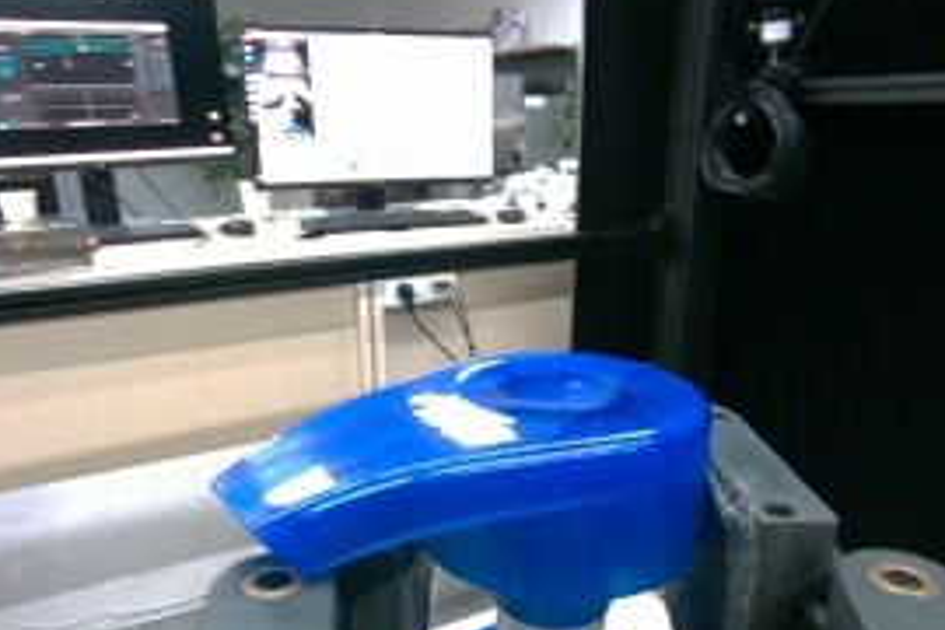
Horizontally speaking, is the blue cap at 523,460 between the monitor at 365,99 and the left edge of the image?
no

Which way do you tap the monitor, left or right in this view, to open the gap between it and the blue cap at 523,460?
left

If the blue cap at 523,460 and the monitor swapped places, would the blue cap at 523,460 look bigger to the camera afterward?
no

Suppose a depth sensor read the monitor as exactly as far away as the blue cap at 523,460, and the reading for the blue cap at 523,460 was accurate. Was the reading for the monitor too high or too low?
too low

Which of the monitor or the blue cap at 523,460 sits with a smaller gap to the image's upper border?
the monitor

